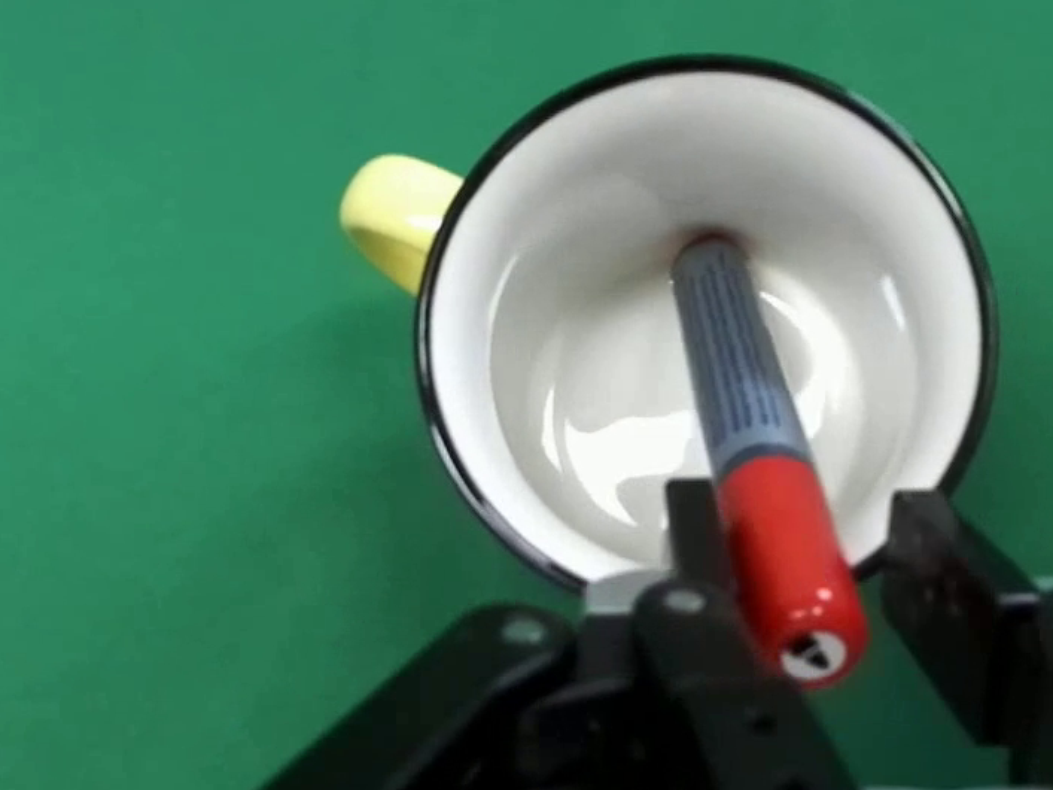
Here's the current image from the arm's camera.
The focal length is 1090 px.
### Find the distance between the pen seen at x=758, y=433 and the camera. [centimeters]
17.1 centimeters

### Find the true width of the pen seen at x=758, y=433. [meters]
0.016 meters

